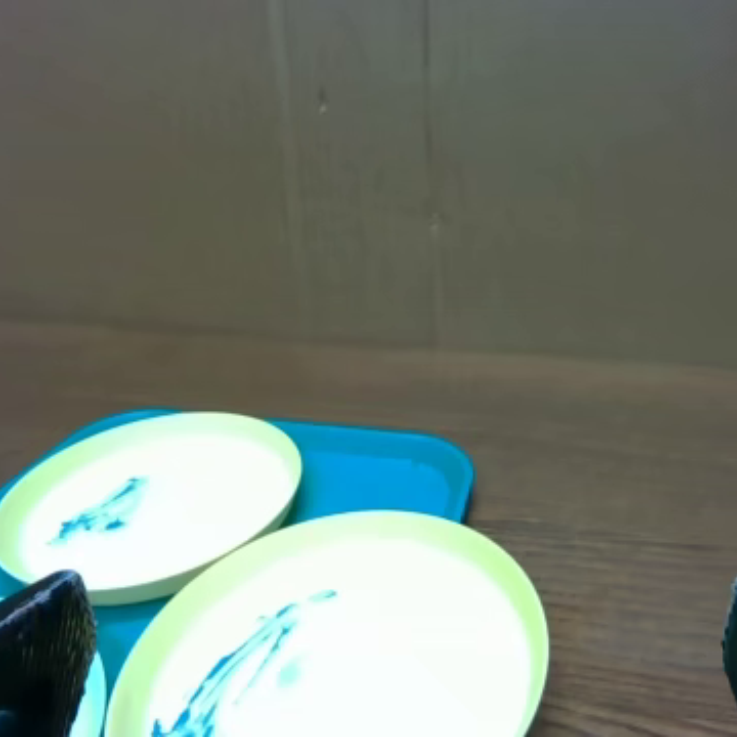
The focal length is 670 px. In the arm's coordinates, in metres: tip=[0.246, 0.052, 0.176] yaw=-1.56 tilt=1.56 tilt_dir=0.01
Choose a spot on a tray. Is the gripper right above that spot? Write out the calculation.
Tray: at (412, 461)
Spot straight below the gripper: below the image
Offset right in the image ≈ -0.004 m
Offset up in the image ≈ 0.318 m
Image right, in the arm's axes = (cos(yaw), sin(yaw)) = (cos(-1.56), sin(-1.56)) = (0.011, -1.000)
Image up, in the arm's axes = (-sin(yaw), cos(yaw)) = (1.000, 0.011)
Move = offset right · image right + offset up · image up = -0.004 · (0.011, -1.000) + 0.318 · (1.000, 0.011) = (0.318, 0.007) m
Goal = tip + move = (0.246, 0.052) + (0.318, 0.007) = (0.564, 0.059) m
Distance to move = √(0.318² + 0.007²) = 0.318 m
Lined up (within 0.02 m)? 0.318 ≥ 0.02, so no
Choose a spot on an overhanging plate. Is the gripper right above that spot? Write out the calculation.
Overhanging plate: at (340, 635)
Spot straight below the gripper: below the image
Offset right in the image ≈ -0.038 m
Offset up in the image ≈ 0.160 m
Image right, in the arm's axes = (cos(yaw), sin(yaw)) = (cos(-1.56), sin(-1.56)) = (0.011, -1.000)
Image up, in the arm's axes = (-sin(yaw), cos(yaw)) = (1.000, 0.011)
Move = offset right · image right + offset up · image up = -0.038 · (0.011, -1.000) + 0.160 · (1.000, 0.011) = (0.160, 0.040) m
Goal = tip + move = (0.246, 0.052) + (0.160, 0.040) = (0.406, 0.092) m
Distance to move = √(0.160² + 0.040²) = 0.165 m
Lined up (within 0.02 m)? 0.165 ≥ 0.02, so no
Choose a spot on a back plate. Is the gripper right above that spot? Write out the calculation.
Back plate: at (146, 502)
Spot straight below the gripper: below the image
Offset right in the image ≈ -0.175 m
Offset up in the image ≈ 0.277 m
Image right, in the arm's axes = (cos(yaw), sin(yaw)) = (cos(-1.56), sin(-1.56)) = (0.011, -1.000)
Image up, in the arm's axes = (-sin(yaw), cos(yaw)) = (1.000, 0.011)
Move = offset right · image right + offset up · image up = -0.175 · (0.011, -1.000) + 0.277 · (1.000, 0.011) = (0.275, 0.178) m
Goal = tip + move = (0.246, 0.052) + (0.275, 0.178) = (0.521, 0.230) m
Distance to move = √(0.275² + 0.178²) = 0.328 m
Lined up (within 0.02 m)? 0.328 ≥ 0.02, so no
